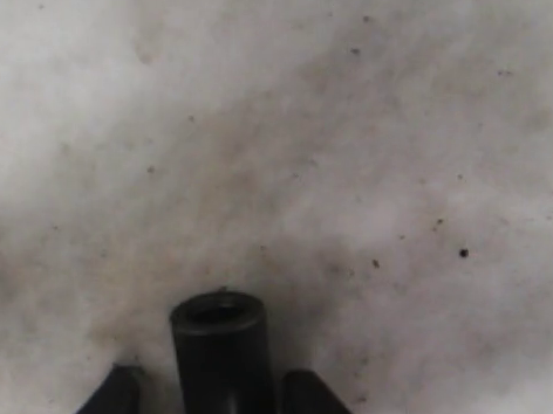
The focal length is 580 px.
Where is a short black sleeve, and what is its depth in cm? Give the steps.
Location: (226, 394)
Endpoints: (183, 396), (274, 385)
Apparent size = √((274 - 183)² + (396 - 385)²) = 92 px
Real size ≈ 1.7 cm
Depth = focal length × real size / apparent size = 580 × 1.7 / 92 = 10.7 cm
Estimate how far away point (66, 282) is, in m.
0.110
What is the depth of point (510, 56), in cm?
10.3
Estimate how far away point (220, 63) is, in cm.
10.0
